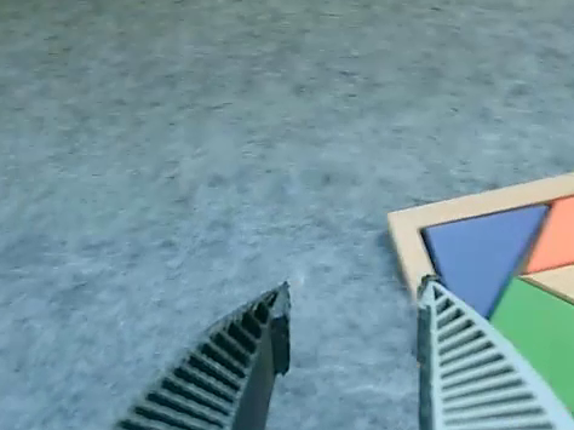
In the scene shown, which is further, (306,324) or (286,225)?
(286,225)

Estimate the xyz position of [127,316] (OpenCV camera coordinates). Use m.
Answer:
(-0.059, 0.038, 0.208)

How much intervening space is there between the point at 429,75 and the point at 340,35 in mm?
55

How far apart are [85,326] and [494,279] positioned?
0.150 metres

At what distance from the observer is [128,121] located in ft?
0.888

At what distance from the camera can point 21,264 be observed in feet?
0.754

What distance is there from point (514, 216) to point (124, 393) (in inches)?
6.02

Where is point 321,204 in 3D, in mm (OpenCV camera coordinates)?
(14, -5, 226)

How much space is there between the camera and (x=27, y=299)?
0.220m

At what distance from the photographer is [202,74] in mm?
284

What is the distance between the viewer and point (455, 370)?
9.5cm

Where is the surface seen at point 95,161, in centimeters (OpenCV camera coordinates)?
(-8.8, -2.5, 25.8)

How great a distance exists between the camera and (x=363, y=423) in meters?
0.175

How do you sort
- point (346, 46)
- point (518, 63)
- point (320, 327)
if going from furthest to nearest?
point (346, 46), point (518, 63), point (320, 327)

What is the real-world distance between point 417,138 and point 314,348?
0.346ft

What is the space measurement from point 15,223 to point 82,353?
0.075 m

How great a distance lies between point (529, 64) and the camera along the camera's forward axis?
0.838 feet

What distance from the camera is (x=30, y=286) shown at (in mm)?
223

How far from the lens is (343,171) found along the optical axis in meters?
0.234

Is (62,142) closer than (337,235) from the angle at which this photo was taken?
No

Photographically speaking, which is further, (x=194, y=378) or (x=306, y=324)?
(x=306, y=324)

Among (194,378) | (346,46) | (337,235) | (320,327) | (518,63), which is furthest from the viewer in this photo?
(346,46)

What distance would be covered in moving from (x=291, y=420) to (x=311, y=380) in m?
0.014
